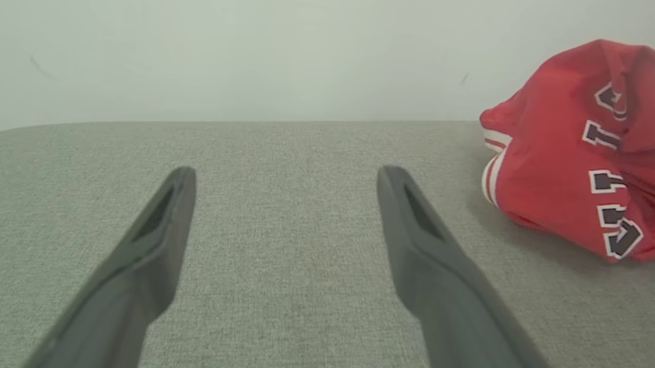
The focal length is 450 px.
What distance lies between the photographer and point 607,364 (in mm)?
233

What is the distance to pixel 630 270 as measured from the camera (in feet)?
0.944

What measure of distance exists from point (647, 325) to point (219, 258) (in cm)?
24.3

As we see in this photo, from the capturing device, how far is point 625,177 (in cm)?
27.5

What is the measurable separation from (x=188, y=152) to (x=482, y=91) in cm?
45.4

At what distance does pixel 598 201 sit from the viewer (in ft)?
0.857

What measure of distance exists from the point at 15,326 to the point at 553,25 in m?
0.692

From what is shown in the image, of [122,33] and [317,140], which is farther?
[122,33]

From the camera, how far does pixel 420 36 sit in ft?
2.001

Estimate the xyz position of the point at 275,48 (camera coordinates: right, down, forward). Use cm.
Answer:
(-7.0, -18.5, 59.1)

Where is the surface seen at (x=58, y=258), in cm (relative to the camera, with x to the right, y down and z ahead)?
(-17.0, 4.8, 26.2)

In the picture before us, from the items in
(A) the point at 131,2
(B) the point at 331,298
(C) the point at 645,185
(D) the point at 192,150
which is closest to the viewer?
(B) the point at 331,298

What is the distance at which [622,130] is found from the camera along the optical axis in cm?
26.6

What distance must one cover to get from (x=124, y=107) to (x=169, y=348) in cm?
47.7

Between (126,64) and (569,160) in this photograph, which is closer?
(569,160)

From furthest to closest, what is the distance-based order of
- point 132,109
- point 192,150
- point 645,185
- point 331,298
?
point 132,109 > point 192,150 > point 645,185 > point 331,298

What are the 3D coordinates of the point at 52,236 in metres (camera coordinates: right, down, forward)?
(-0.185, 0.036, 0.278)

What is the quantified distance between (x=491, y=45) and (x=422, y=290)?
61.9 cm

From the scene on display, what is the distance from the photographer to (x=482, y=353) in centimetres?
6.8

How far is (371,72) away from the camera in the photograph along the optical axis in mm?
625

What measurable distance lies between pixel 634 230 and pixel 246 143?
11.69 inches

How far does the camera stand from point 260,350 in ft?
0.731

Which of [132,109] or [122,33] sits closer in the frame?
[122,33]
